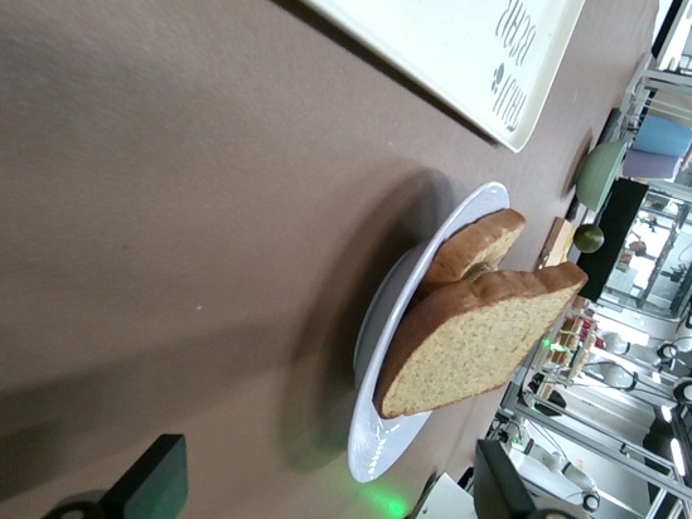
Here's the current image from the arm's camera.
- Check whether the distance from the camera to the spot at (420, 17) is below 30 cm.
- Yes.
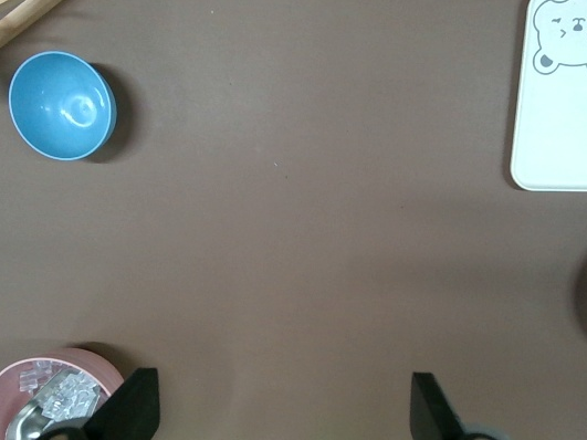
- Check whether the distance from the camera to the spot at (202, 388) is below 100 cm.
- Yes.
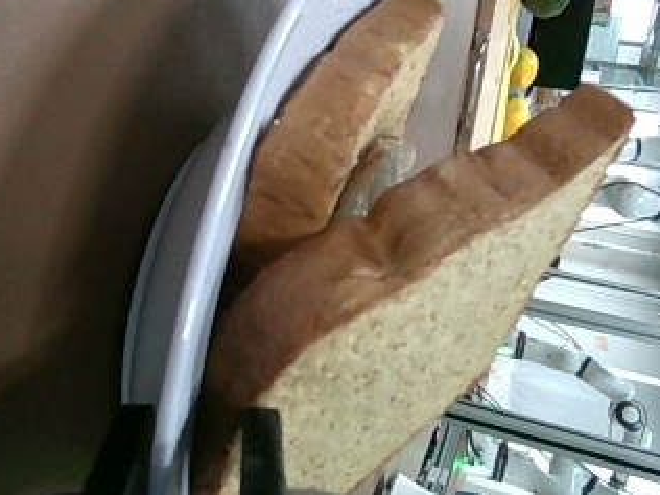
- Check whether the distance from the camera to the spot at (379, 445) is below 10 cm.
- No.
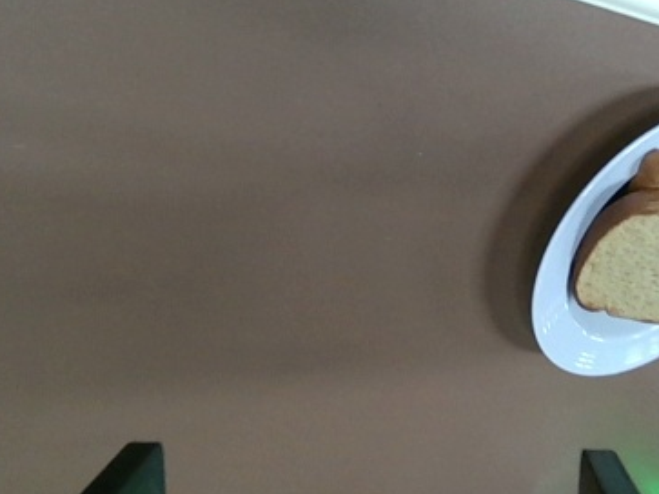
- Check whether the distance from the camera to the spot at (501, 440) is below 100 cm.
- Yes.
